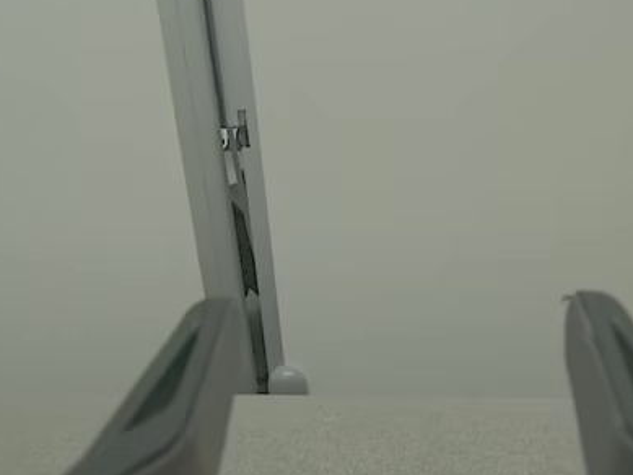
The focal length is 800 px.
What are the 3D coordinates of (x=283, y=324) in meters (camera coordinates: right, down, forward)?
(-0.031, 0.085, 0.788)

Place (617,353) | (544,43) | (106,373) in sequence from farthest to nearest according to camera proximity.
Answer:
(106,373) → (544,43) → (617,353)

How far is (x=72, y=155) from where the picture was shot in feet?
2.52

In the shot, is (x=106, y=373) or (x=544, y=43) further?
(x=106, y=373)

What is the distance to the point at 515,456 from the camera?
39.7 cm

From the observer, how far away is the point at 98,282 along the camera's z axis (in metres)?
0.80

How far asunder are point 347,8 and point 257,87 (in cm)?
10.6

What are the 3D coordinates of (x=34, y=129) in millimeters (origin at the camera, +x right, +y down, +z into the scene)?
(-257, -99, 767)

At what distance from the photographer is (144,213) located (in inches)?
30.30

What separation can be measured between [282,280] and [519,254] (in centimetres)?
22.6

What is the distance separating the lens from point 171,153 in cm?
74.5

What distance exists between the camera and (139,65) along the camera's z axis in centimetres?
72.6

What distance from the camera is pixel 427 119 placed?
0.69 meters

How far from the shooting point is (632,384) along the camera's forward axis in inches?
3.42

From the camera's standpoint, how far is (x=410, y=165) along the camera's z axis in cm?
70.3

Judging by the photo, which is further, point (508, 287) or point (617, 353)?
point (508, 287)

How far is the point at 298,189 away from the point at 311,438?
339 mm

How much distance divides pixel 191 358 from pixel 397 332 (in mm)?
675

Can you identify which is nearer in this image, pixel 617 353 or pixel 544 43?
pixel 617 353

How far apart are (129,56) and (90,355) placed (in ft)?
1.00

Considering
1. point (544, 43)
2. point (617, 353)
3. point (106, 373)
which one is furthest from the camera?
point (106, 373)

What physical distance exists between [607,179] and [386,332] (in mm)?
250

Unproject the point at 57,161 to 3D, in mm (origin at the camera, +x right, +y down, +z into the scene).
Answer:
(-238, -70, 772)
